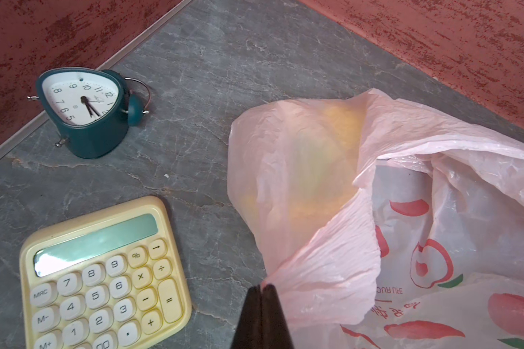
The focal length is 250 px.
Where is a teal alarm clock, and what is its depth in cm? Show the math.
Position in the image: (92, 107)
Opposite edges: (67, 147), (105, 70)
Apparent size = sqrt((105 - 67)^2 + (147 - 70)^2) = 86 px
Actual size ≈ 9.3 cm
Depth = focal length * actual size / apparent size = 250 * 9.3 / 86 = 27.0 cm
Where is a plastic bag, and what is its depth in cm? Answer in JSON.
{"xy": [435, 234], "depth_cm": 32.7}
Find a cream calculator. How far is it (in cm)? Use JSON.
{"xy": [107, 299], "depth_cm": 22.0}
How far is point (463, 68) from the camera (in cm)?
54.6
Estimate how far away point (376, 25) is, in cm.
55.9
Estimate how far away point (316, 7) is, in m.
0.58
